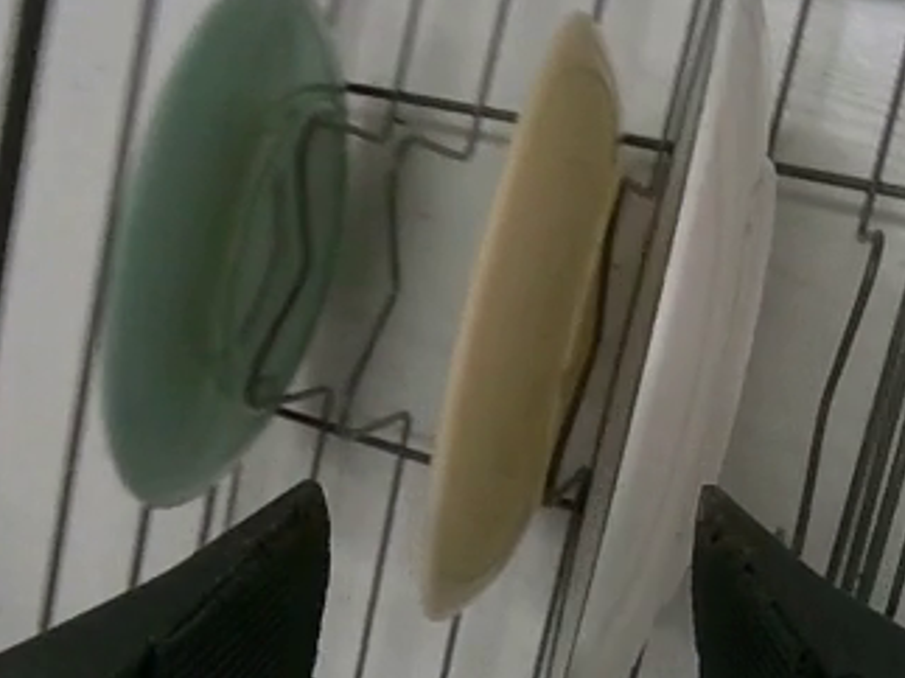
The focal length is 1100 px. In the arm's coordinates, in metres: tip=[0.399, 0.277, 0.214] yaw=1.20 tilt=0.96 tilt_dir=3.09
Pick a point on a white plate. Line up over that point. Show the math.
White plate: pixel (685, 402)
Going straight down, the gripper lands at: (797, 453)
Offset right in the picture ≈ 0.013 m, ignoring height (the point only appears left of the landing spot because of the viewpoint)
Offset up in the picture ≈ 0.016 m
Picture right, in the arm's axes = (cos(yaw), sin(yaw)) = (cos(1.20), sin(1.20)) = (0.362, 0.932)
Picture up, in the arm's axes = (-sin(yaw), cos(yaw)) = (-0.932, 0.362)
Move = offset right × picture right + offset up × picture up = 0.013 × (0.362, 0.932) + 0.016 × (-0.932, 0.362) = (-0.010, 0.018) m
New position = tip + move = (0.399, 0.277) + (-0.010, 0.018) = (0.389, 0.295) m
Distance to move = √((-0.010)² + 0.018²) = 0.021 m
Lined up before moving (within 0.02 m)? 0.021 ≥ 0.02, so no
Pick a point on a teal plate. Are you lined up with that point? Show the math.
Teal plate: pixel (236, 194)
Going straight down, the gripper lands at: (797, 453)
Offset right in the picture ≈ -0.113 m
Offset up in the picture ≈ 0.064 m
Picture right, in the arm's axes = (cos(yaw), sin(yaw)) = (cos(1.20), sin(1.20)) = (0.362, 0.932)
Picture up, in the arm's axes = (-sin(yaw), cos(yaw)) = (-0.932, 0.362)
Move = offset right × picture right + offset up × picture up = -0.113 × (0.362, 0.932) + 0.064 × (-0.932, 0.362) = (-0.101, -0.082) m
New position = tip + move = (0.399, 0.277) + (-0.101, -0.082) = (0.298, 0.195) m
Distance to move = √((-0.101)² + (-0.082)²) = 0.130 m
Lined up (within 0.02 m)? 0.130 ≥ 0.02, so no
